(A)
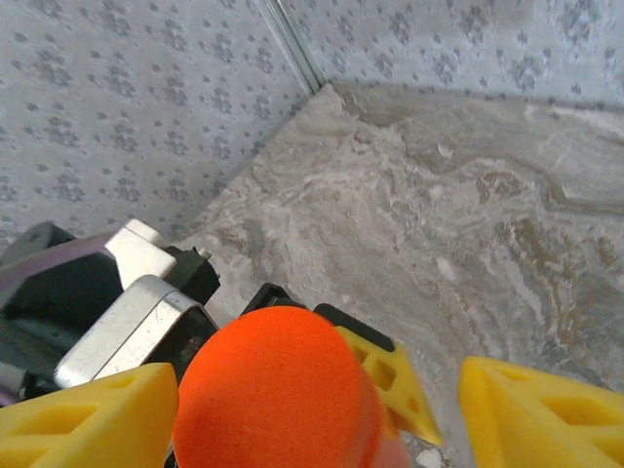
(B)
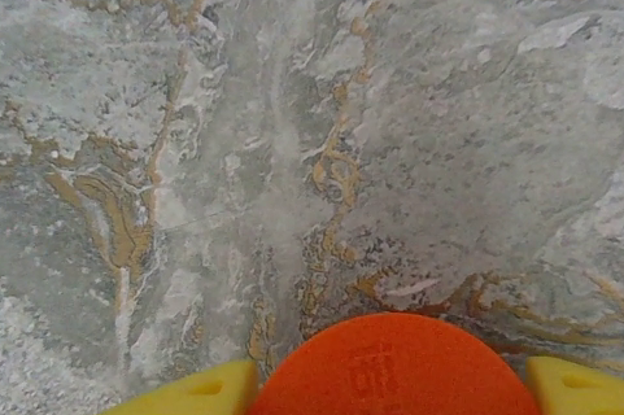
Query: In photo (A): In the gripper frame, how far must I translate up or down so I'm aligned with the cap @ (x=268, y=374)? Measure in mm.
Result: 2mm up.
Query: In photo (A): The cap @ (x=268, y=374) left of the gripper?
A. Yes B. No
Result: A
